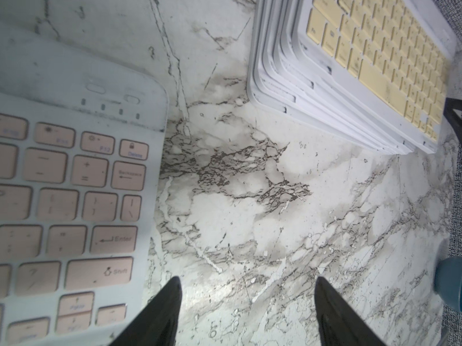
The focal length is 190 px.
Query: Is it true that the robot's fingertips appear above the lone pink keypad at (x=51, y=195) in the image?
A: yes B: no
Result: B
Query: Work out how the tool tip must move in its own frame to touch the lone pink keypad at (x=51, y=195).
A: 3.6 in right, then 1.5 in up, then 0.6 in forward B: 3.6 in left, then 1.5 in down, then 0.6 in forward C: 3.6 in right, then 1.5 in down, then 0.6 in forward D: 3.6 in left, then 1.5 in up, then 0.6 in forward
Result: D
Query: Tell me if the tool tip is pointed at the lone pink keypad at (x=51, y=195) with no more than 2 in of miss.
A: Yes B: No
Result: B
